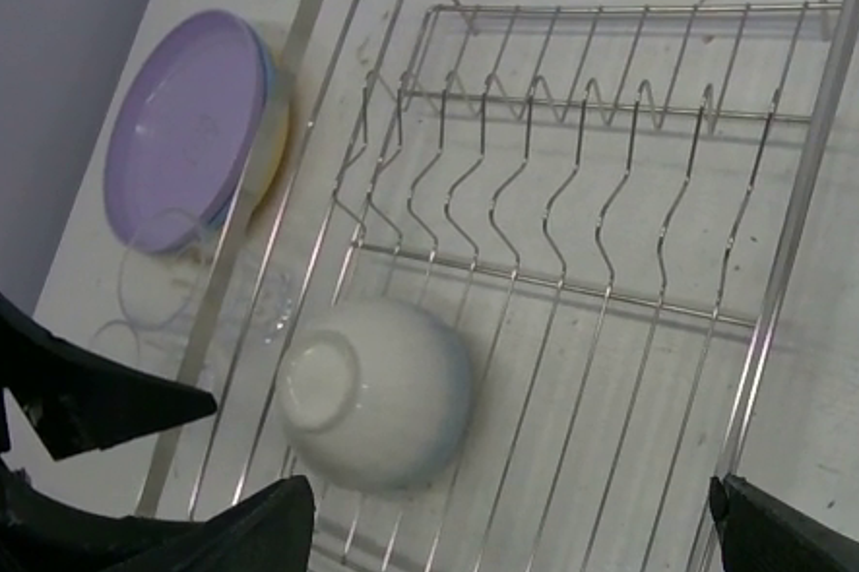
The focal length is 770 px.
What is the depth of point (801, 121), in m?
0.400
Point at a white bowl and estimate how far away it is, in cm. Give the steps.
Pixel: (373, 381)
Endpoints: (280, 395), (470, 395)
Apparent span = 470 - 280 = 190 px
Actual span ≈ 10.4 cm
Distance = focal length * actual span / apparent span = 770 * 10.4 / 190 = 42.1 cm
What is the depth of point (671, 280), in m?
0.424
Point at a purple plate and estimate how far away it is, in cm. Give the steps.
Pixel: (187, 119)
Endpoints: (143, 248), (225, 12)
Apparent span = sqrt((225 - 143)^2 + (248 - 12)^2) = 250 px
Actual span ≈ 19.6 cm
Distance = focal length * actual span / apparent span = 770 * 19.6 / 250 = 60.4 cm
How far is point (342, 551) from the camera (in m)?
0.494
